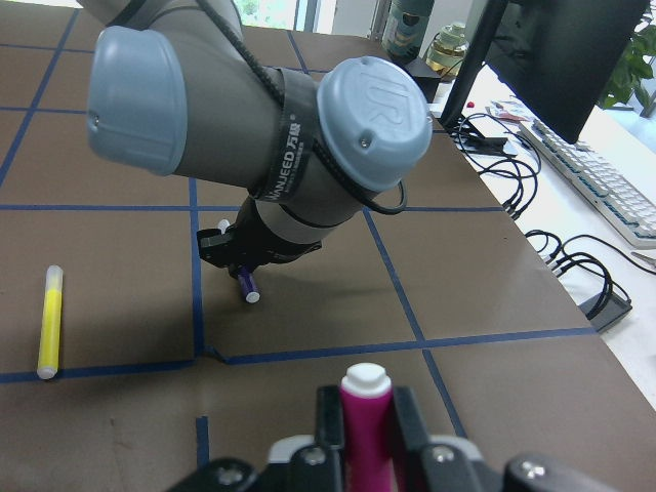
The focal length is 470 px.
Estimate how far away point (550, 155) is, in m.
1.065
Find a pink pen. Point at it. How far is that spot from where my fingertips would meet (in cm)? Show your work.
Where the fingertips would meet: at (365, 421), depth ≈ 16.0 cm
Pink pen: at (365, 390), depth ≈ 13.9 cm
Ahead = object depth - fingertip depth = 13.9 - 16.0 = -2.1 cm
Right of the fingertips ≈ -0.2 cm
Down from the fingertips ≈ -1.7 cm
Distance = √(ahead² + right² + down²) = √((-2.1)² + (-0.2)² + (-1.7)²) = 2.7 cm
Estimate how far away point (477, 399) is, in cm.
48.7
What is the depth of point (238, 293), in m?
0.534
